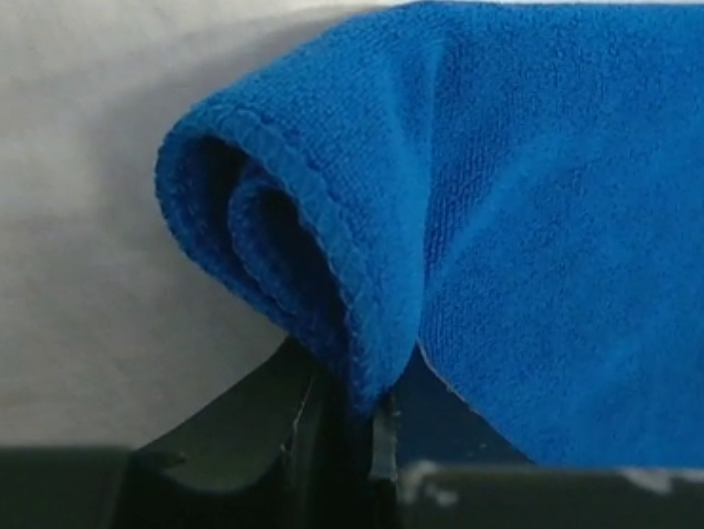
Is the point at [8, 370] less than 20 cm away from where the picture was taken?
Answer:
yes
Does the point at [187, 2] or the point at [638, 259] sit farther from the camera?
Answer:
the point at [638, 259]
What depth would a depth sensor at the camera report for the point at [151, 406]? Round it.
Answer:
14 cm
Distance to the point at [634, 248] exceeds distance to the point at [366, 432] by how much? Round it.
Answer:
11 cm
